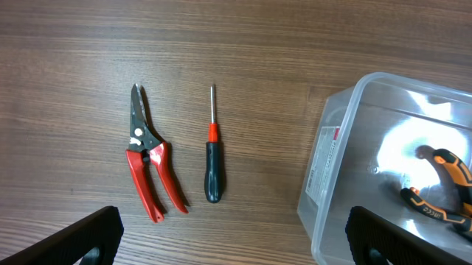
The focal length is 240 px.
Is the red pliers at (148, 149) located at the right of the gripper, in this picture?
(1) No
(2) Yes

1

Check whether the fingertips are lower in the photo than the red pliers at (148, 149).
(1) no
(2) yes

2

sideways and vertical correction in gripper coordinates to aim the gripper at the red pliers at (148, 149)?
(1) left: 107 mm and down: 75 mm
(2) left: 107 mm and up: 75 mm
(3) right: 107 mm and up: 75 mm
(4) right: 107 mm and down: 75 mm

1

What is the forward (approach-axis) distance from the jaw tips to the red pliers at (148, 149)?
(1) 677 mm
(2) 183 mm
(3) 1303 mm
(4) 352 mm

2

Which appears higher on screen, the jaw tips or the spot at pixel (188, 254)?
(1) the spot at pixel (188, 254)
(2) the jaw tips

2

